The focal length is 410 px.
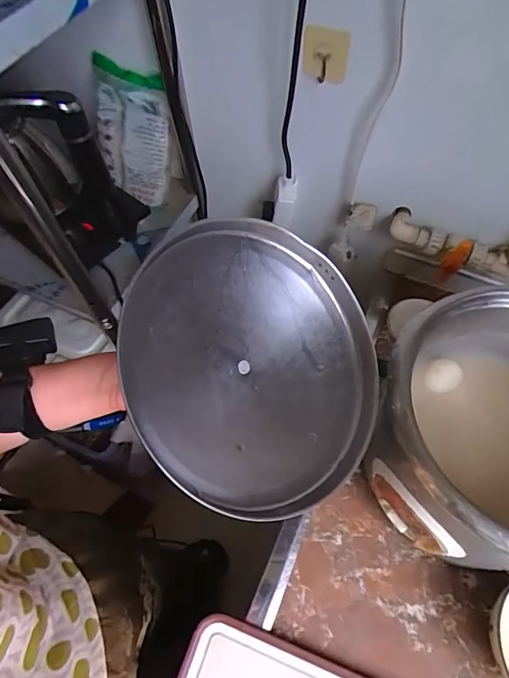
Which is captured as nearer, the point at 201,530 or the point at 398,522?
the point at 398,522

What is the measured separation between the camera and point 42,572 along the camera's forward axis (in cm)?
36.9

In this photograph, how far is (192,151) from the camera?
0.721 meters

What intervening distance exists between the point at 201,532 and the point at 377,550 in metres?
0.828

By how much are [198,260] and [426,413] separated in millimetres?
336

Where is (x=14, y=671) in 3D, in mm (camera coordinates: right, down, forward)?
(-161, 223, 277)

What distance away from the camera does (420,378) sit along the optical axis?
51.2 centimetres

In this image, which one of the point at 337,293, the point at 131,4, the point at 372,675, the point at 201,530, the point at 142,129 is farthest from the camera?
the point at 201,530

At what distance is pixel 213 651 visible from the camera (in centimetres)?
46.0

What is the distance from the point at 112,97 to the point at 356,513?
0.726 metres

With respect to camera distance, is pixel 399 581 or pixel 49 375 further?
pixel 399 581

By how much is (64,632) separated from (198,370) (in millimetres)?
241

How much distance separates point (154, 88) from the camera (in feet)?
2.068

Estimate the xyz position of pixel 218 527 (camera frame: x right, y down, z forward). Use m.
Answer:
(-0.106, 0.558, 1.221)

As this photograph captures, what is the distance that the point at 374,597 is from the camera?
49.8 cm

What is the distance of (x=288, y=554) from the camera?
520 mm

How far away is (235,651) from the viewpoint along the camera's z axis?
460 millimetres

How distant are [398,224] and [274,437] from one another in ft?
1.426

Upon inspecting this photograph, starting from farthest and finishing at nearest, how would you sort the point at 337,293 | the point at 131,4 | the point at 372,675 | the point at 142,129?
the point at 142,129
the point at 131,4
the point at 372,675
the point at 337,293

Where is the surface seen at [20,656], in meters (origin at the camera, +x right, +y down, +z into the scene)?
(-0.161, 0.219, 0.284)

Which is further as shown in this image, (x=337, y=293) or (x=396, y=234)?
(x=396, y=234)

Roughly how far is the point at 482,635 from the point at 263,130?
106.0 centimetres

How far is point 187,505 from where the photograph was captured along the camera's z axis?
1254 mm
